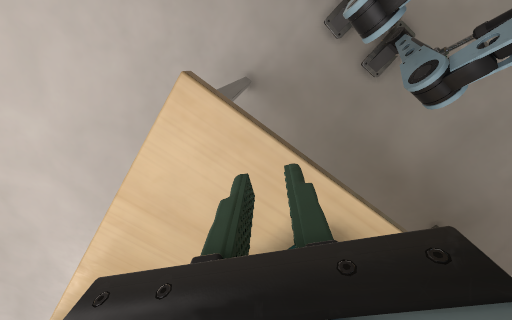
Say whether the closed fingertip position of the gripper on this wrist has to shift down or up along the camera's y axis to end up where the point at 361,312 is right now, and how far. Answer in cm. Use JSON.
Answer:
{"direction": "down", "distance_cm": 1.6}

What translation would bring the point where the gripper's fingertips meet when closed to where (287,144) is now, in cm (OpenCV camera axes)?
(3.4, -3.6, 13.9)

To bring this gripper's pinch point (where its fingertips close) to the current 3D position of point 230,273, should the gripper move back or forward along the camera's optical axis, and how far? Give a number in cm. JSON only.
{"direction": "back", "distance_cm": 9.2}

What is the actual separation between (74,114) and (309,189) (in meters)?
1.34

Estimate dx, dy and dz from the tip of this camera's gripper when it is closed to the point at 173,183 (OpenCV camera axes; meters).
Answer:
(-0.129, 0.019, 0.157)

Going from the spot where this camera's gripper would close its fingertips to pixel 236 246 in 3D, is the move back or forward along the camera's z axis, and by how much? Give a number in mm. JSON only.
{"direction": "back", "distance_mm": 60}

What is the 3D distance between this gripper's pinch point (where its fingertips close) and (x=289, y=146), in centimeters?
14.6

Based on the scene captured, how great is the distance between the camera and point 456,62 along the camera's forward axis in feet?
1.50

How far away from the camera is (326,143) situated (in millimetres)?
1040

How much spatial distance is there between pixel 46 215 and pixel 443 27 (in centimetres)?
226.8

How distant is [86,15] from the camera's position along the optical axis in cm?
87.4

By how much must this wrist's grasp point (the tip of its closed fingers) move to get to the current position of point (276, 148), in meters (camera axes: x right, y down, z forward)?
(0.018, -0.030, 0.127)

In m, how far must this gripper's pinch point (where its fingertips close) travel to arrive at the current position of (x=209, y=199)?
0.19

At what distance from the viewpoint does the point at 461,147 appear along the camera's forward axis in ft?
3.32

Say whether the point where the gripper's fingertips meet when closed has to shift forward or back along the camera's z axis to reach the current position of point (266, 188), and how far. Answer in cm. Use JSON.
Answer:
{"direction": "forward", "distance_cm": 15.2}

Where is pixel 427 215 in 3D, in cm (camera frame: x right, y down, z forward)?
(95.1, 30.8, 117.7)

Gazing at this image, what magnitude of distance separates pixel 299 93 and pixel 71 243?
1.72 metres

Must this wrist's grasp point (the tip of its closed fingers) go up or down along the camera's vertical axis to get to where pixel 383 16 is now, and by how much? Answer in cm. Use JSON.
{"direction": "up", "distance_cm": 30.9}

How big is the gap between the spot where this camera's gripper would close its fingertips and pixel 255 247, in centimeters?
23.8

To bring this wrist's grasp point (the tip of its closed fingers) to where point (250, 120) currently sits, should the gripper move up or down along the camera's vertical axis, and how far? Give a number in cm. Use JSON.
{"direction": "up", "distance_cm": 6.5}
